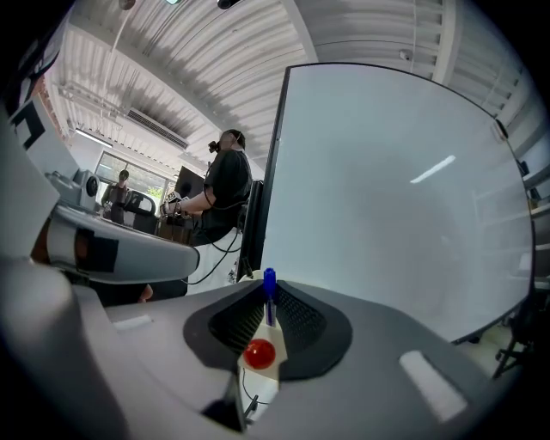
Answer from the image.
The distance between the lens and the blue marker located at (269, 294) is 9 centimeters.
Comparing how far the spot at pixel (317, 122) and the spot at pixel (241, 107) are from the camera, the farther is the spot at pixel (241, 107).
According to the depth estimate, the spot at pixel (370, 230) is 19 centimeters from the camera.
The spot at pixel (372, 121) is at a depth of 22 centimeters.
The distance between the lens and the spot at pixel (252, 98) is 152 centimeters.
